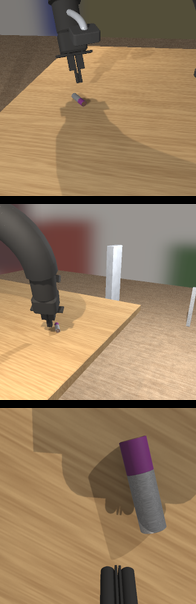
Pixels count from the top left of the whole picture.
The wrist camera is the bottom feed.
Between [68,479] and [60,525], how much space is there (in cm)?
2.8

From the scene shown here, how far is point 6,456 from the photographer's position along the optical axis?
0.152 m

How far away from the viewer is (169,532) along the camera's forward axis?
157 millimetres

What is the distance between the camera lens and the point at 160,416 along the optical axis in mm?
143

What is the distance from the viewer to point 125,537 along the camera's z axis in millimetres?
160

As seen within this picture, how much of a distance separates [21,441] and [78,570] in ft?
0.270

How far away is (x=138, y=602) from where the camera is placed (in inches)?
6.65

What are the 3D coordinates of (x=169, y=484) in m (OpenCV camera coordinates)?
(0.040, -0.012, 0.151)

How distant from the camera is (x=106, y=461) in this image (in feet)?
0.492

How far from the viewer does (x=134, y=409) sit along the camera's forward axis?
0.469 feet

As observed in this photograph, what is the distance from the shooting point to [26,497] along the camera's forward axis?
0.516 ft

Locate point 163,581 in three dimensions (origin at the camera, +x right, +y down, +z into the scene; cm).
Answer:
(3.9, 4.5, 16.5)

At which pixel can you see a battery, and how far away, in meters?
(143,484), 0.138 meters
